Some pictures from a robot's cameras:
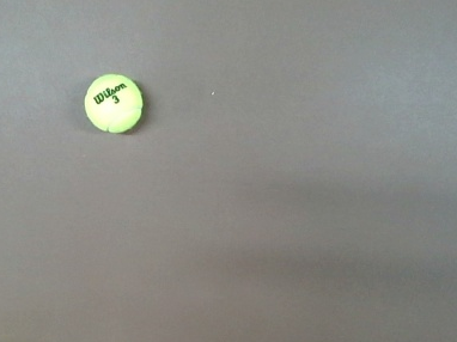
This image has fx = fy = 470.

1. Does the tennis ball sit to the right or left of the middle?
left
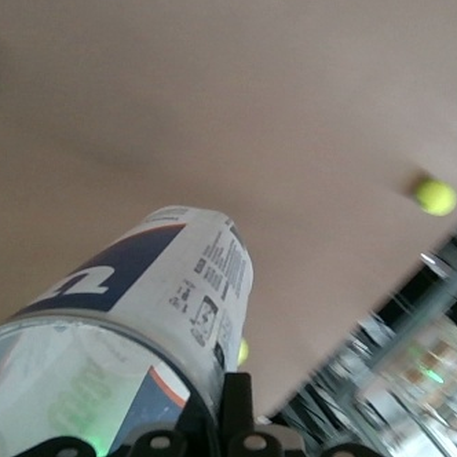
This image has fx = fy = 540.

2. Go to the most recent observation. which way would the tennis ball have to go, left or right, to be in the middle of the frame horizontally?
left
